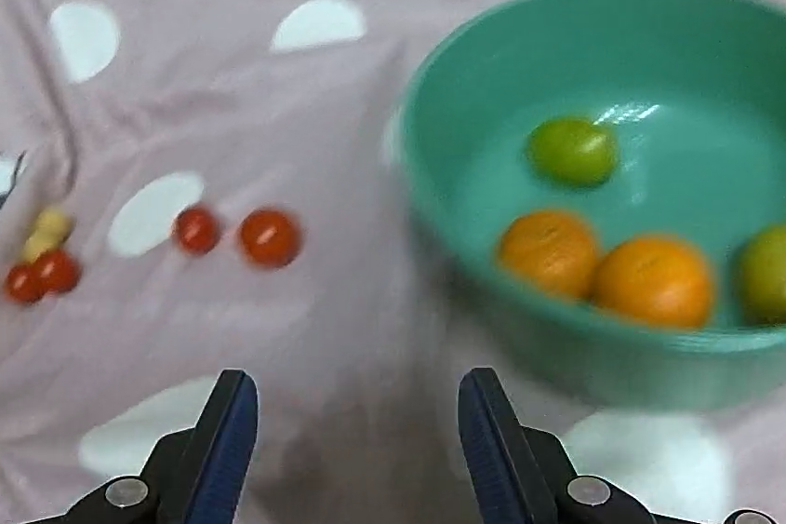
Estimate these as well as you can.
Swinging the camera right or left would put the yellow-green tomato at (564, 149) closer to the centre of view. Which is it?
Right

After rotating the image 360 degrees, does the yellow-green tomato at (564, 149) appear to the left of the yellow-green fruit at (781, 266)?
Yes

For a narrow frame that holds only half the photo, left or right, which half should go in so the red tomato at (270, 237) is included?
Left

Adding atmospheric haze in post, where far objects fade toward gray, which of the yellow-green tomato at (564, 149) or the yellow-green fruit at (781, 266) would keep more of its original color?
The yellow-green fruit

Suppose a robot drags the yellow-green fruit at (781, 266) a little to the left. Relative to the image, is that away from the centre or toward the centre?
Toward the centre

